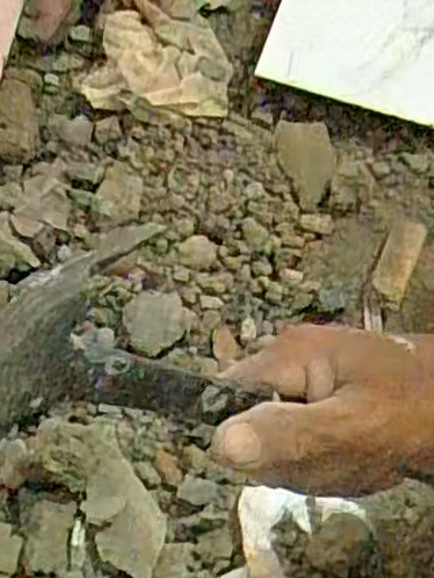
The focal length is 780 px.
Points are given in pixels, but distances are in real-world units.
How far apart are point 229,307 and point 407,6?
0.328 meters

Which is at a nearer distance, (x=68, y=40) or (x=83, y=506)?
(x=83, y=506)

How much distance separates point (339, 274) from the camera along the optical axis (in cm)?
66.5

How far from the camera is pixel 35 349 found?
241 mm

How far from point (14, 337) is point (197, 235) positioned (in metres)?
0.437

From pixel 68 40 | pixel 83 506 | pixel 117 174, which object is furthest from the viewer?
pixel 68 40

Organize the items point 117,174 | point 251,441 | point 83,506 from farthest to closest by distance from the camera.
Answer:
point 117,174 > point 83,506 > point 251,441

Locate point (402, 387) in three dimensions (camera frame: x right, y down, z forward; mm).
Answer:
(76, 41, 327)

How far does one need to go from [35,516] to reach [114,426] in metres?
0.086

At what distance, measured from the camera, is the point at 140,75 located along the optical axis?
0.701 metres

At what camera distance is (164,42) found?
29.05 inches

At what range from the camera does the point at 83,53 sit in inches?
30.06

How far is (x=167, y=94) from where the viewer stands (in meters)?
0.704

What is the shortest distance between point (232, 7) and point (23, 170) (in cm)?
28.1

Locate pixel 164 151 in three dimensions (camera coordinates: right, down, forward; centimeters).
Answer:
(-4.7, -12.3, 69.9)

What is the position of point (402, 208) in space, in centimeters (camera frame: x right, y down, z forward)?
(16.2, -7.1, 69.3)

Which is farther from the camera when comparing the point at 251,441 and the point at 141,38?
the point at 141,38

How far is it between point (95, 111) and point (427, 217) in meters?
0.310

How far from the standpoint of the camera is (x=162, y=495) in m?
0.573

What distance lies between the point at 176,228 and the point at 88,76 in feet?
0.593

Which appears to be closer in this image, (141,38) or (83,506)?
(83,506)

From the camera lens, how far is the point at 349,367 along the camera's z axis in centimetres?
32.8

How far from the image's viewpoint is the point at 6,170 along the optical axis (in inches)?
27.58
